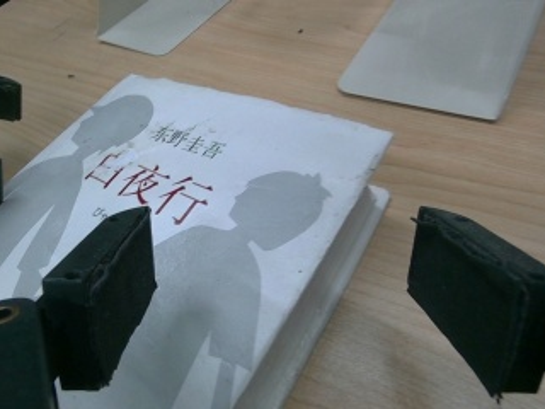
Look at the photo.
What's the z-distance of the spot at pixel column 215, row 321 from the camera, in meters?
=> The spot at pixel column 215, row 321 is at a depth of 0.091 m.
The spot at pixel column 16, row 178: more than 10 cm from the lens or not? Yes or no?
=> Yes
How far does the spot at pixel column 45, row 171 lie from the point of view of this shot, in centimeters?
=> Measured from the camera, the spot at pixel column 45, row 171 is 15.9 cm away.
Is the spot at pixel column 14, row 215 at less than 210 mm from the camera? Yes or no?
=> Yes
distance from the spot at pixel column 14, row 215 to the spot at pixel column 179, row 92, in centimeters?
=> As the crow flies, the spot at pixel column 14, row 215 to the spot at pixel column 179, row 92 is 8.9 cm.
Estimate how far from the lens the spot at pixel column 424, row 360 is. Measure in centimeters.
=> Looking through the camera, the spot at pixel column 424, row 360 is about 12.8 cm away.
